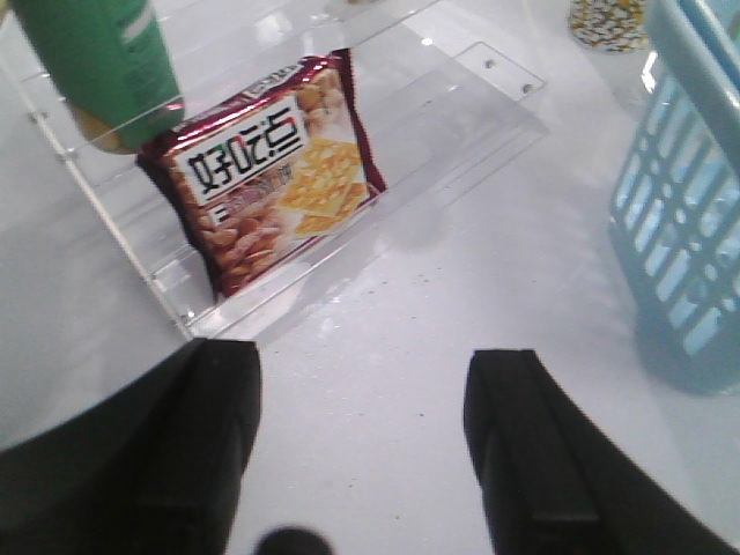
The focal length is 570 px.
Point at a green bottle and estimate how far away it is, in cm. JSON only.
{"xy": [101, 51], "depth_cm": 29.2}
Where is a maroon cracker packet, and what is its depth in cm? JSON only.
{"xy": [266, 174], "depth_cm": 35.2}
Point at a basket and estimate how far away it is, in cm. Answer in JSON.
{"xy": [674, 207], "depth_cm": 32.9}
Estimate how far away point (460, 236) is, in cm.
43.1
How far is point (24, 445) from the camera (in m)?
0.075
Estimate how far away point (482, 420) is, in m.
0.099
